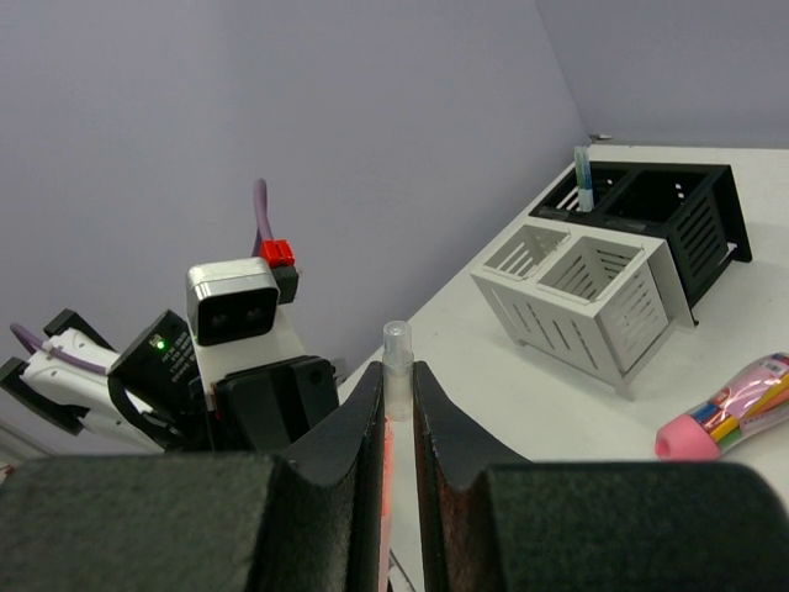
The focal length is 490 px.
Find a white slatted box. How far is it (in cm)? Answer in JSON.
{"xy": [562, 308], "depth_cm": 45.8}
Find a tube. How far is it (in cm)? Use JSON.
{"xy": [752, 403], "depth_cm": 38.8}
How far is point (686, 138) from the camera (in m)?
0.785
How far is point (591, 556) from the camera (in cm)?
3.0
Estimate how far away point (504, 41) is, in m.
0.818
